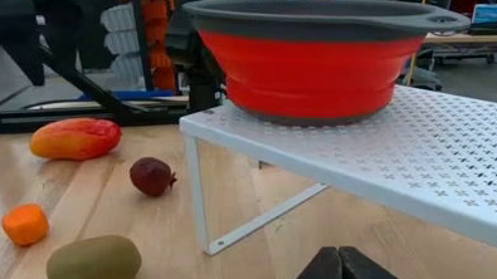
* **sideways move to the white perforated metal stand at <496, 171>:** Right by 10.8 centimeters
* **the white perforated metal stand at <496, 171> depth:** 24.1 centimeters
